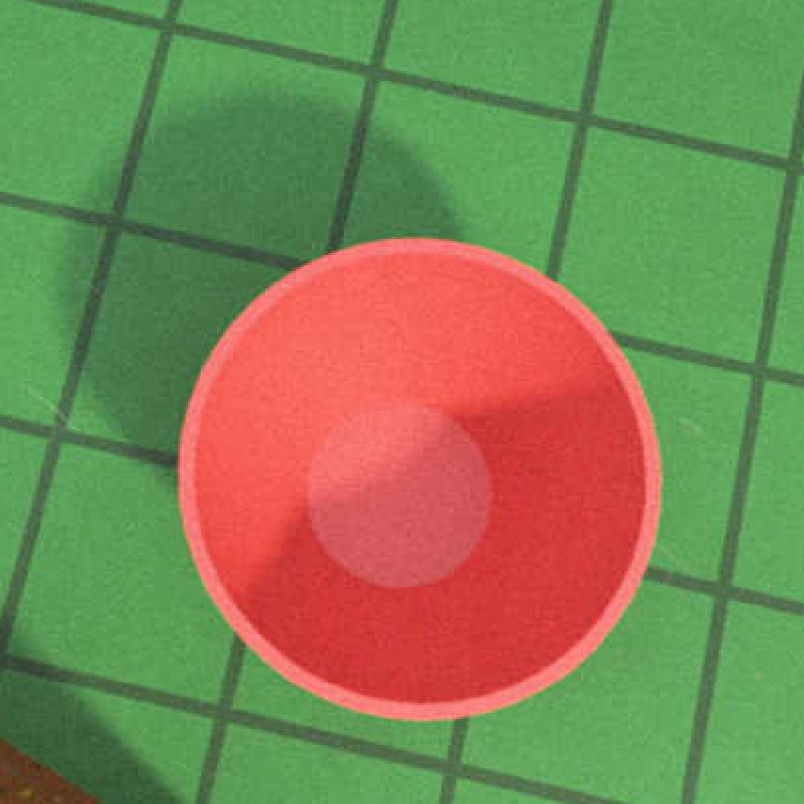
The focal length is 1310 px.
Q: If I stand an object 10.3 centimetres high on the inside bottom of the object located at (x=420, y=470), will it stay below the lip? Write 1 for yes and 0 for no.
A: 0
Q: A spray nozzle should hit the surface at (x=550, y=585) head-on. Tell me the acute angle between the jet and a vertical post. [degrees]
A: About 62°.
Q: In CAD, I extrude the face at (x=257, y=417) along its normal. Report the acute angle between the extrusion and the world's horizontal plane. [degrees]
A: About 30°.
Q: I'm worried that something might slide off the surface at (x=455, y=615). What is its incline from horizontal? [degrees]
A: About 55°.
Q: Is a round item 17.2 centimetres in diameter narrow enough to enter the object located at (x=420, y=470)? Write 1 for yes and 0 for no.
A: 0
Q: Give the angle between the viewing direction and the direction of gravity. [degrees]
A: About 11°.
